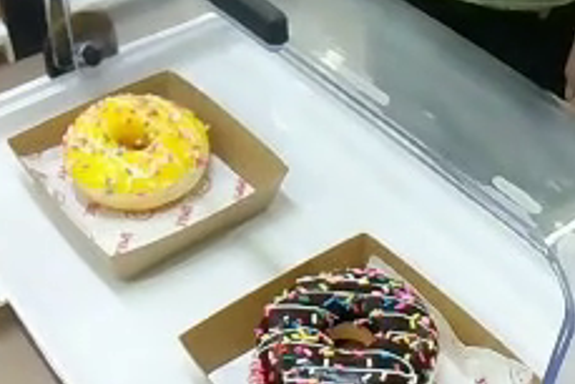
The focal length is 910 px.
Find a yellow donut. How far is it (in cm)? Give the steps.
Location: (134, 151)
Edge pixels: (66, 153), (209, 153)
Size in the image = 209 - 66 = 143 px
Real size ≈ 9.2 cm
Distance from the camera = focal length * real size / size in the image = 910 * 9.2 / 143 = 58.5 cm
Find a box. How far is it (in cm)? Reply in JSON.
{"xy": [141, 239], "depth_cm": 54.3}
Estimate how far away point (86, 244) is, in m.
0.546
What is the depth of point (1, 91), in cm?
67.8
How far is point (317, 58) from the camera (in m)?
0.374
